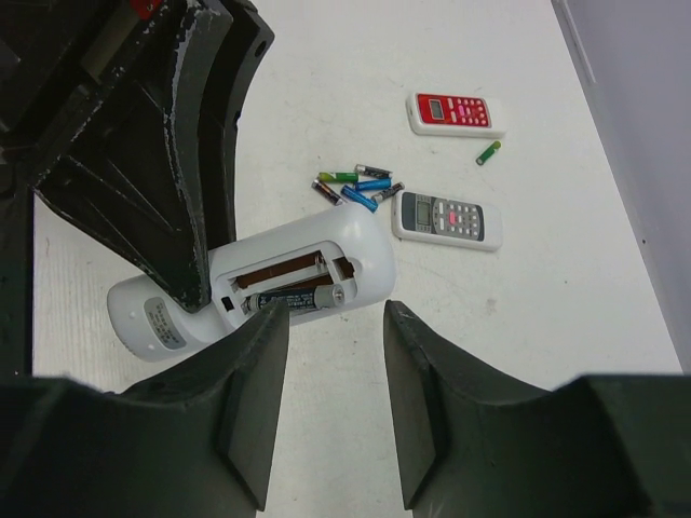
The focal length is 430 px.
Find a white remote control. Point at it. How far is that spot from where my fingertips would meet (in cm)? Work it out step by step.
Where the fingertips would meet: at (334, 311), depth ≈ 14.9 cm
White remote control: at (430, 218), depth ≈ 46.7 cm
Ahead = object depth - fingertip depth = 46.7 - 14.9 = 31.8 cm
Right of the fingertips ≈ 9.8 cm
Down from the fingertips ≈ -6.1 cm
Total distance = sqrt(ahead^2 + right^2 + down^2) = sqrt(31.8^2 + 9.8^2 + (-6.1)^2) = 33.8 cm
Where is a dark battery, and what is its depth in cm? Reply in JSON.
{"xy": [320, 297], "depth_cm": 17.8}
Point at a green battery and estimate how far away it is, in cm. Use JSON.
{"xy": [495, 146], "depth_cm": 53.6}
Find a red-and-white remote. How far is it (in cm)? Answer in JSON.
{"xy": [447, 116], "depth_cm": 51.7}
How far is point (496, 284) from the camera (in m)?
0.485
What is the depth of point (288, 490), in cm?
36.2
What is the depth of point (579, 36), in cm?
66.6
